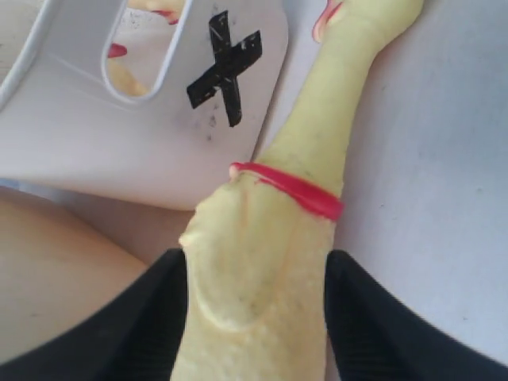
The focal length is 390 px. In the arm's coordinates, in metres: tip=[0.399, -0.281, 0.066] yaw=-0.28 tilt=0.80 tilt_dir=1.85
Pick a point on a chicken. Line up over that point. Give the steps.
Chicken: pixel (256, 248)
Spot straight below the gripper: (295, 279)
Offset right in the image: about -0.012 m
Offset up in the image: about 0.011 m
Image right, in the arm's axes = (cos(yaw), sin(yaw)) = (cos(-0.28), sin(-0.28)) = (0.961, -0.276)
Image up, in the arm's axes = (-sin(yaw), cos(yaw)) = (0.276, 0.961)
Move = offset right * image right + offset up * image up = -0.012 * (0.961, -0.276) + 0.011 * (0.276, 0.961) = (-0.008, 0.014) m
Target = tip + move = (0.399, -0.281) + (-0.008, 0.014) = (0.391, -0.267) m
Distance to move = sqrt((-0.008)^2 + 0.014^2) = 0.016 m
Lined up before the move (within 0.02 m)? 0.016 < 0.02, so yes
